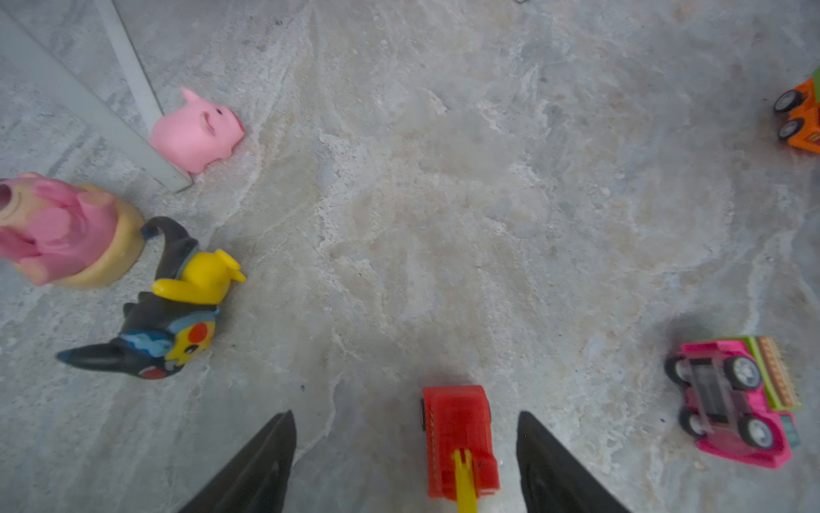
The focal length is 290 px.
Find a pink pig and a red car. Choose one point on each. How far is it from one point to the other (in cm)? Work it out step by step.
Pink pig: pixel (194, 136), depth ≈ 16.2 cm
Red car: pixel (454, 407), depth ≈ 12.3 cm
Gap across the image ≈ 18.7 cm
Depth gap = 16.2 - 12.3 = 3.9 cm
Straight-line distance = sqrt(gap across the image^2 + depth gap^2) = sqrt(18.7^2 + 3.9^2) = 19.1 cm
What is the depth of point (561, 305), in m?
0.159
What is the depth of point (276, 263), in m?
0.165
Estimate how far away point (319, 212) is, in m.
0.174
